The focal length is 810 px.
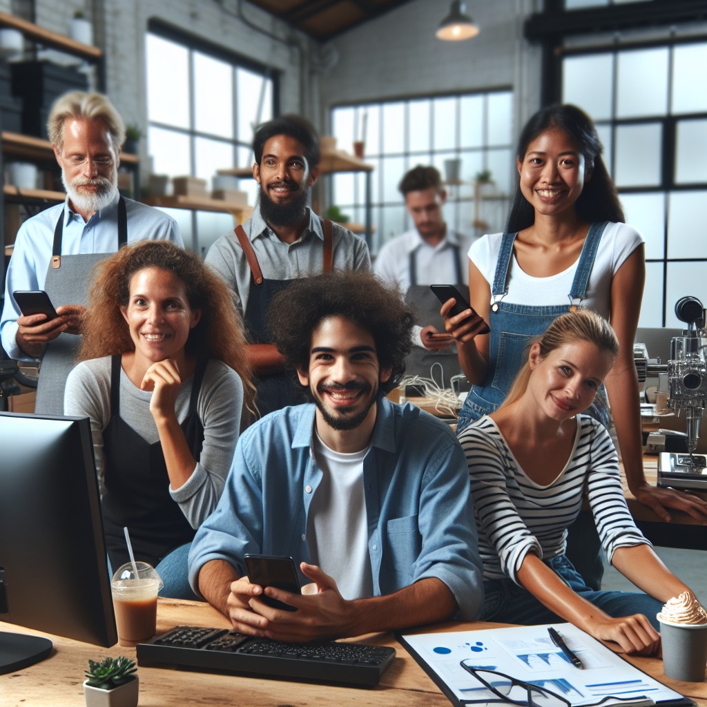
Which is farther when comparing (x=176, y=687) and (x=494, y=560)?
(x=494, y=560)

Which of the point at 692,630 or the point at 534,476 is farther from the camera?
the point at 534,476

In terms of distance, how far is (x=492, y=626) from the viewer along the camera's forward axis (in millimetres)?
1325

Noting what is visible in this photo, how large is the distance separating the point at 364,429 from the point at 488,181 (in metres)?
7.22

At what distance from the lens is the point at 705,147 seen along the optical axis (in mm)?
7637

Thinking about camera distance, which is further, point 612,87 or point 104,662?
point 612,87

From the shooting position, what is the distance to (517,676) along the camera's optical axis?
111cm

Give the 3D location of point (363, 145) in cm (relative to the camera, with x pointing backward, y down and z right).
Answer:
(-775, -199, 10)

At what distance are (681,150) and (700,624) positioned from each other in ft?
24.4

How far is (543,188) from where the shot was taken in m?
2.15

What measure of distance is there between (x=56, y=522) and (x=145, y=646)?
0.23m

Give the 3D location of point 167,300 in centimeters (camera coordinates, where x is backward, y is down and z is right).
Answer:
(-210, -14, -48)

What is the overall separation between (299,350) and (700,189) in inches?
274

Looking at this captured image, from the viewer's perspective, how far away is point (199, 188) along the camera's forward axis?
20.6 ft

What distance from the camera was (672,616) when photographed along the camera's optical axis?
1148 mm

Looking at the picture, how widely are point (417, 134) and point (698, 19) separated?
9.67ft

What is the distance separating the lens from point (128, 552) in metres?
1.99

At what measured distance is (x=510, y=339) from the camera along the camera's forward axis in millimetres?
2186

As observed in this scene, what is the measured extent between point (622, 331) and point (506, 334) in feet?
0.98

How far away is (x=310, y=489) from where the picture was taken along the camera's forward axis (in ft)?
5.34

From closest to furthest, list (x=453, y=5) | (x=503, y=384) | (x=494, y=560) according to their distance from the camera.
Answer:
(x=494, y=560) < (x=503, y=384) < (x=453, y=5)

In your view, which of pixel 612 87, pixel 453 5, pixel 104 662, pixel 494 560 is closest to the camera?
pixel 104 662

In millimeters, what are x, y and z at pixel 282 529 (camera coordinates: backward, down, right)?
(-1630, 353, -143)
